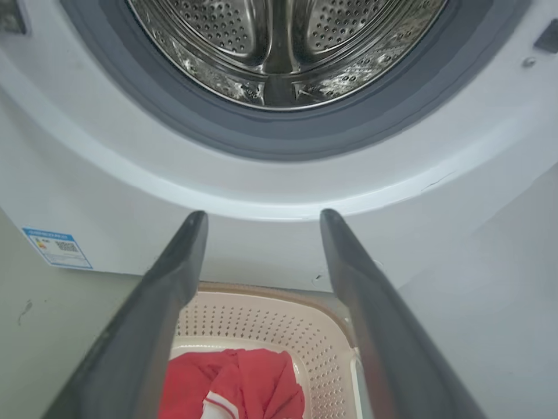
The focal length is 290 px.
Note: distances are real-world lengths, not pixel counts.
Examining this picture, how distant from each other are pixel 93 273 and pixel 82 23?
0.42m

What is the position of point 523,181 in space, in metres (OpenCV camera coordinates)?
(0.267, -0.031, 0.312)

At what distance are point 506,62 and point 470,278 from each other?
581 mm

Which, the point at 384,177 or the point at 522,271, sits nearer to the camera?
the point at 384,177

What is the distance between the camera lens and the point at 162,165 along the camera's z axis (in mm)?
312

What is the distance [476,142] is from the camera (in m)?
0.28

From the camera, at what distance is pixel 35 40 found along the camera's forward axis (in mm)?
209

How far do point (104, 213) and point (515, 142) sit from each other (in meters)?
0.45

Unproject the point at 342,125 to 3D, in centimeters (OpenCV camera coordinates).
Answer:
(6.4, -8.6, 29.3)

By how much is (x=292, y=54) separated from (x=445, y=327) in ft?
2.08

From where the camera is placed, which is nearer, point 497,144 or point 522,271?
point 497,144

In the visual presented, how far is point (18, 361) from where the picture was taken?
0.40 meters

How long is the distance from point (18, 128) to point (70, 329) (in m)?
0.33

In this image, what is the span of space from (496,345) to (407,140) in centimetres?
53.8

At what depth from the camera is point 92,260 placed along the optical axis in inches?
17.31

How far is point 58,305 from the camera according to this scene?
451 mm

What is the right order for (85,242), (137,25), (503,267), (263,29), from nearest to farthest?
(137,25), (85,242), (263,29), (503,267)

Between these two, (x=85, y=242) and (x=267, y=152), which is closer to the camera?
(x=267, y=152)

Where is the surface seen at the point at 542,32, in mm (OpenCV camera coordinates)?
(204, -136, 212)

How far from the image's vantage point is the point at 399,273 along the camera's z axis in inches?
18.73

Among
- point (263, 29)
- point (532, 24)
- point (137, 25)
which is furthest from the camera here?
point (263, 29)

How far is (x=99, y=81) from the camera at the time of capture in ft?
0.78

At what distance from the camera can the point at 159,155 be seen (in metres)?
0.30
